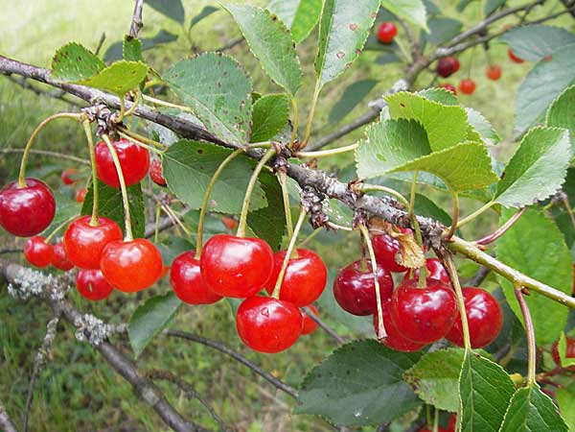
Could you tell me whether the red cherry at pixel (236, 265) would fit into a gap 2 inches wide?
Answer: yes
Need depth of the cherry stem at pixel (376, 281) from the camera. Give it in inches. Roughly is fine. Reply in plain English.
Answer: About 10 inches.
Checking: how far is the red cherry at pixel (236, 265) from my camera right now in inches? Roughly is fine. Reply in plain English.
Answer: I'd estimate 10 inches.
